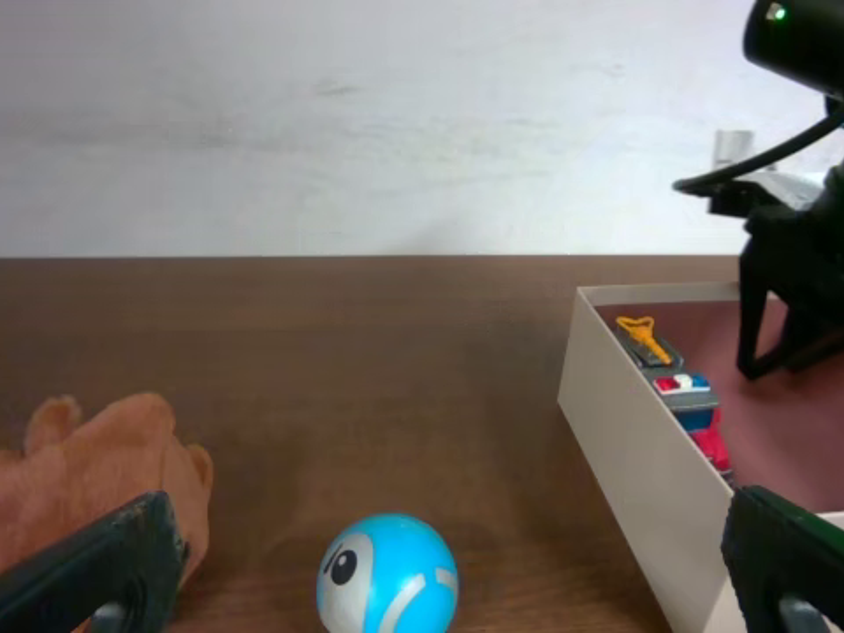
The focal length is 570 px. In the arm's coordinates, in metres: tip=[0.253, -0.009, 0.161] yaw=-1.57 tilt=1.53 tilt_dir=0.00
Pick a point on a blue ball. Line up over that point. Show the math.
Blue ball: at (389, 568)
Going straight down, the gripper lands: below the picture
Offset right in the picture: about -0.021 m
Offset up in the picture: about 0.079 m
Picture right, in the arm's axes = (cos(yaw), sin(yaw)) = (cos(-1.57), sin(-1.57)) = (0.001, -1.000)
Picture up, in the arm's axes = (-sin(yaw), cos(yaw)) = (1.000, 0.001)
Move = offset right * picture right + offset up * picture up = -0.021 * (0.001, -1.000) + 0.079 * (1.000, 0.001) = (0.079, 0.021) m
Goal = tip + move = (0.253, -0.009) + (0.079, 0.021) = (0.332, 0.012) m
Length of the move = sqrt(0.079^2 + 0.021^2) = 0.082 m
Lined up already (within 0.02 m)? 0.082 >= 0.02, so no
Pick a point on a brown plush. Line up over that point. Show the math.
Brown plush: at (13, 500)
Going straight down, the gripper lands: below the picture
Offset right in the picture: about -0.171 m
Offset up in the picture: about 0.093 m
Picture right, in the arm's axes = (cos(yaw), sin(yaw)) = (cos(-1.57), sin(-1.57)) = (0.001, -1.000)
Picture up, in the arm's axes = (-sin(yaw), cos(yaw)) = (1.000, 0.001)
Move = offset right * picture right + offset up * picture up = -0.171 * (0.001, -1.000) + 0.093 * (1.000, 0.001) = (0.093, 0.171) m
Goal = tip + move = (0.253, -0.009) + (0.093, 0.171) = (0.346, 0.162) m
Length of the move = sqrt(0.093^2 + 0.171^2) = 0.195 m
Lined up already (within 0.02 m)? 0.195 >= 0.02, so no
